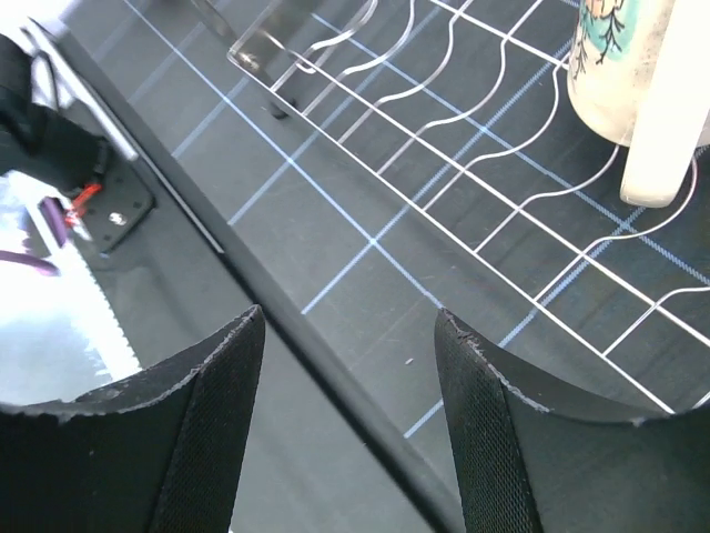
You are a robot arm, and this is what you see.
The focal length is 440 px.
From the lens, the cream mug is about 17.6 centimetres away.
In the left-right direction, the cream mug is displaced from the claw by 11.7 centimetres to the right.
